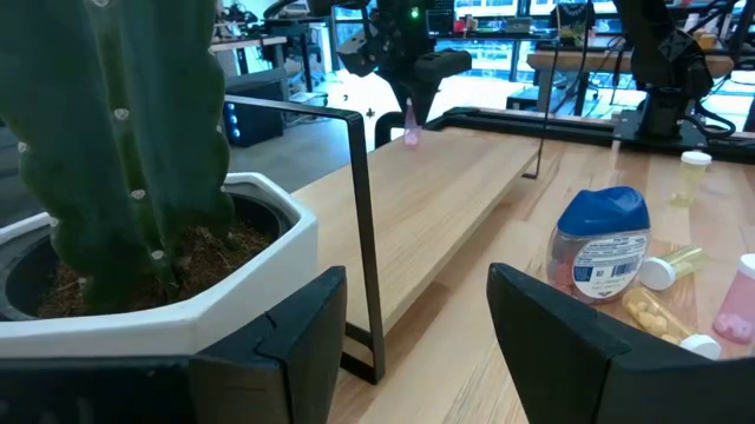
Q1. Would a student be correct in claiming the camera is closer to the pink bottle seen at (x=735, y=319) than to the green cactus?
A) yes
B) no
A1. B

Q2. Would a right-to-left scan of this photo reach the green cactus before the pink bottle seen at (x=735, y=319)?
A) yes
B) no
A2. B

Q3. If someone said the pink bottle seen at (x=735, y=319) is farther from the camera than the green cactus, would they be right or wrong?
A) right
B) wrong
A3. A

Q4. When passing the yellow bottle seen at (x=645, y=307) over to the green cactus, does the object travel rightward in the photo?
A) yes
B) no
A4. B

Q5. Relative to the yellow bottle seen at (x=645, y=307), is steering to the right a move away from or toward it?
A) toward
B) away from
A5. A

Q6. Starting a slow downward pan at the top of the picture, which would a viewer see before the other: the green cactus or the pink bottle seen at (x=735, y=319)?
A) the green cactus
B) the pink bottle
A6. A

